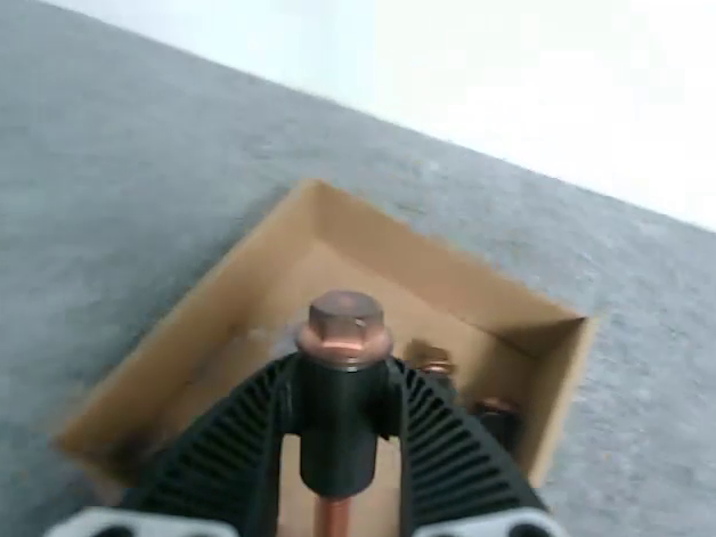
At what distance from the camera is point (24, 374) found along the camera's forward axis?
24.7cm

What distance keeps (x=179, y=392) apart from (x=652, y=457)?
235 mm

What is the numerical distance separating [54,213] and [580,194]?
34.0 centimetres

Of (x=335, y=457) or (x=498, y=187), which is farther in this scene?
(x=498, y=187)

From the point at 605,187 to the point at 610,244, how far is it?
39mm

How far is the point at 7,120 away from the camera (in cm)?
34.7

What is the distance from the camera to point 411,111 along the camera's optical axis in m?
0.353

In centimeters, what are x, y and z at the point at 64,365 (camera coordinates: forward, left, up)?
(25.2, 14.1, -4.7)

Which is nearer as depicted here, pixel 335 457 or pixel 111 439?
pixel 335 457

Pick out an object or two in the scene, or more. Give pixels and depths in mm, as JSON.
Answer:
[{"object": "sleeved bolt", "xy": [347, 331], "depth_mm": 110}]

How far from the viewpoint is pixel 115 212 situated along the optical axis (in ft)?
1.022

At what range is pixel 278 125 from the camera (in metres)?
0.373

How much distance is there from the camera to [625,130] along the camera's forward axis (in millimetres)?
296

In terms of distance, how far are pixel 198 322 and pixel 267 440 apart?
0.145 metres

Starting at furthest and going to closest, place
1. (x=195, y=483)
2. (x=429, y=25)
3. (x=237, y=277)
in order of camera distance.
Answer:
(x=429, y=25) > (x=237, y=277) > (x=195, y=483)

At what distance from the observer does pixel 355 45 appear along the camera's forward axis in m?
0.338

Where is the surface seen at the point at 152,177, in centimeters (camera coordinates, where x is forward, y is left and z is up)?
(33.1, 13.0, 5.8)

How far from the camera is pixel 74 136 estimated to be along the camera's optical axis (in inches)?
13.57
